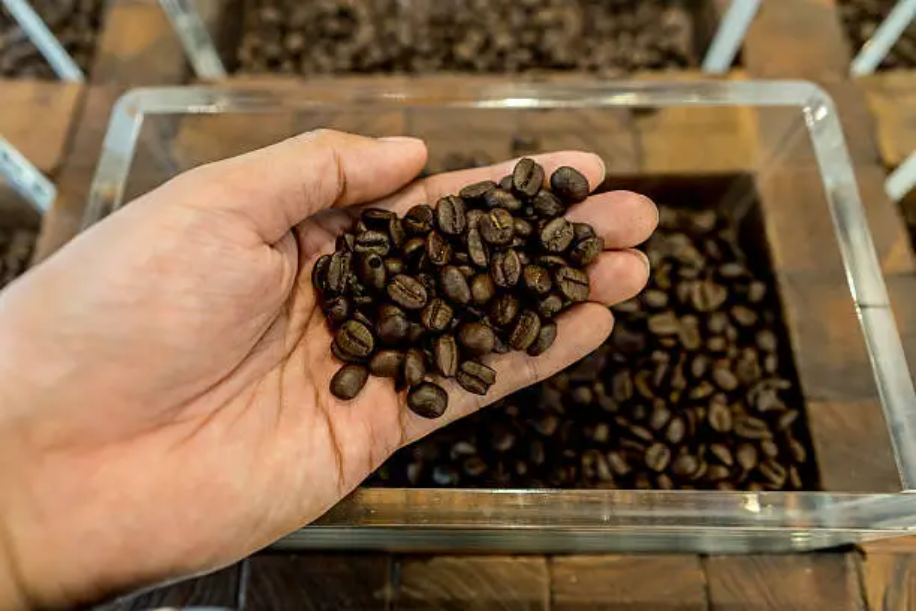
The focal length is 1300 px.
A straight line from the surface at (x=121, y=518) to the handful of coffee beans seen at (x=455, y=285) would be 4.0 in long.
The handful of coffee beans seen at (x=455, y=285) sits 13.5 in from the camera.
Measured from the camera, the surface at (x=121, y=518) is 12.3 in away.
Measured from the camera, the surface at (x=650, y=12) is 19.6 in away.
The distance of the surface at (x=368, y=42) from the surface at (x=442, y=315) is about 6.9 in.
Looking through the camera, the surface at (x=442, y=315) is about 13.6 in away.
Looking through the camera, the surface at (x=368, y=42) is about 19.2 in away.
